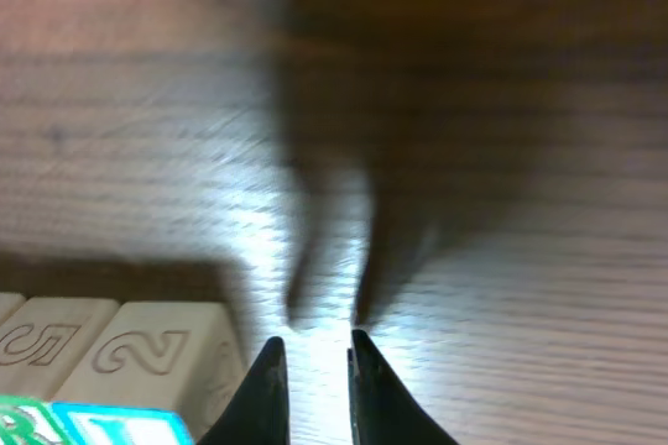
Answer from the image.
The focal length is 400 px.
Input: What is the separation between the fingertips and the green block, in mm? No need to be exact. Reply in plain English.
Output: The green block is located 69mm from the end effector's fingertips.
